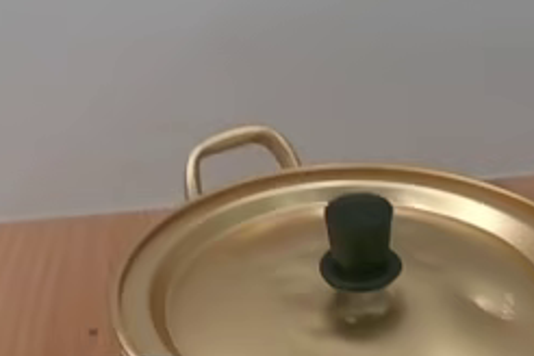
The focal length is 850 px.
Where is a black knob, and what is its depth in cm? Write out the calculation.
Pixel: (359, 265)
Opposite edges: (361, 194), (361, 291)
Size in pixels = 291 - 194 = 97 px
Physical size ≈ 3.3 cm
Distance = focal length * physical size / size in pixels = 850 * 3.3 / 97 = 28.9 cm
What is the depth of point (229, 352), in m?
0.263
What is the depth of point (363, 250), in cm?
27.7
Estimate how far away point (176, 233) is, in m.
0.324
